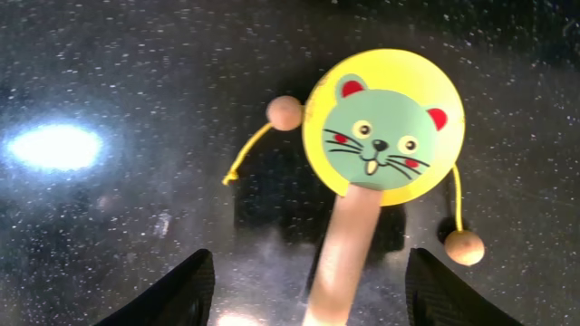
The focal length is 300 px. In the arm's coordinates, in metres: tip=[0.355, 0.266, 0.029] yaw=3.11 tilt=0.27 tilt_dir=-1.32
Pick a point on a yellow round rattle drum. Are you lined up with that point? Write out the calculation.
Yellow round rattle drum: pixel (381, 116)
Spot straight below the gripper: (293, 234)
Offset right in the image ≈ 0.027 m
Offset up in the image ≈ 0.047 m
Image right, in the arm's axes = (cos(yaw), sin(yaw)) = (cos(3.11), sin(3.11)) = (-1.000, 0.032)
Image up, in the arm's axes = (-sin(yaw), cos(yaw)) = (-0.032, -1.000)
Move = offset right * image right + offset up * image up = 0.027 * (-1.000, 0.032) + 0.047 * (-0.032, -1.000) = (-0.029, -0.046) m
Goal = tip + move = (0.355, 0.266) + (-0.029, -0.046) = (0.326, 0.220) m
Length of the move = sqrt((-0.029)^2 + (-0.046)^2) = 0.054 m
Lined up (within 0.02 m)? 0.054 >= 0.02, so no
